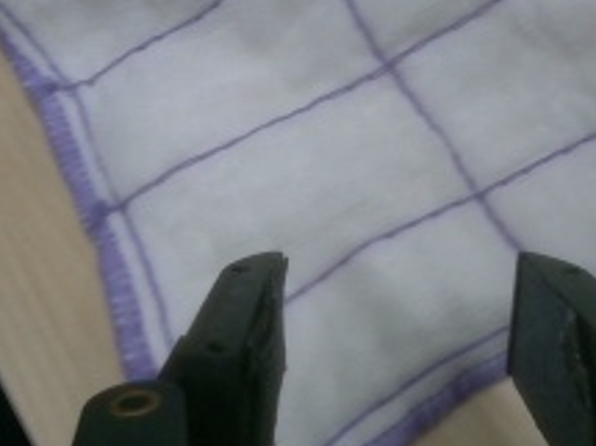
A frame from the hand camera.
distance from the spot at (x=264, y=198) to the white cloth at (x=395, y=328) - 47 mm
far object the spot at (x=29, y=92) vs the white cloth at (x=395, y=328) - the spot at (x=29, y=92)
the spot at (x=29, y=92)–the spot at (x=511, y=112) distance - 135 mm
viewer distance to the spot at (x=364, y=350) - 134 mm
the spot at (x=264, y=198) depth (from camera) - 155 mm
camera range to the spot at (x=70, y=267) - 155 mm
d(the spot at (x=364, y=350), the spot at (x=525, y=26)) - 101 mm
the spot at (x=70, y=267) ↔ the spot at (x=212, y=173) distance - 42 mm
